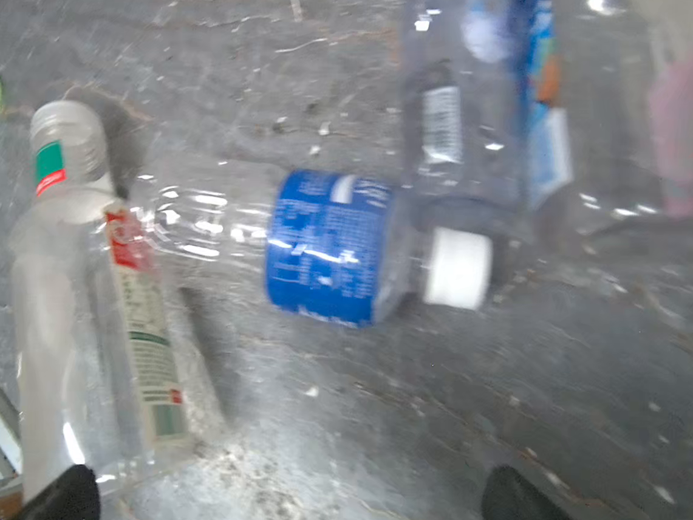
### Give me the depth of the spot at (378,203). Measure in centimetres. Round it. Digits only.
16

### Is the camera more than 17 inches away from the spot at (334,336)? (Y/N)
N

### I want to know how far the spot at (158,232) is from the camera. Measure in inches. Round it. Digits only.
7

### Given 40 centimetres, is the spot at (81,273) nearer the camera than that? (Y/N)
Y

